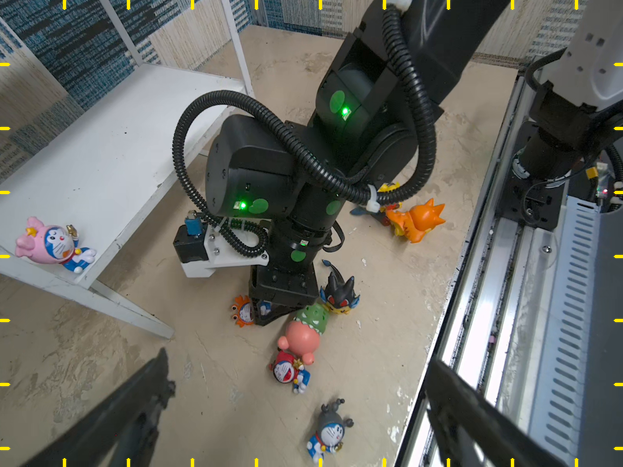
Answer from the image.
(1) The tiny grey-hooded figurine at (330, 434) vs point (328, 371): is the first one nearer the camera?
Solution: yes
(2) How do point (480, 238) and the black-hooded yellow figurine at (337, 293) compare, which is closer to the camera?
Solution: the black-hooded yellow figurine at (337, 293)
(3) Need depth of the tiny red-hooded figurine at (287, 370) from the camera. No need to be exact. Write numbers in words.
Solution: thirty centimetres
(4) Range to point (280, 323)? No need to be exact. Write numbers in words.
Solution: thirty-five centimetres
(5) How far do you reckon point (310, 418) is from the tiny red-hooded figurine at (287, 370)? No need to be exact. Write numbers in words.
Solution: six centimetres
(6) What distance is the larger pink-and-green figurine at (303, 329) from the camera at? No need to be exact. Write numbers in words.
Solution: thirty centimetres
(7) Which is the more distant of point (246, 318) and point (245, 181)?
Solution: point (246, 318)
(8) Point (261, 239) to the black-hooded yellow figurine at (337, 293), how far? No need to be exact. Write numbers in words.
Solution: eleven centimetres
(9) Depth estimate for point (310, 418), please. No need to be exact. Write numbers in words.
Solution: thirty centimetres
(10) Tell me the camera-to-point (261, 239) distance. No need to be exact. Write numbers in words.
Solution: twenty-six centimetres
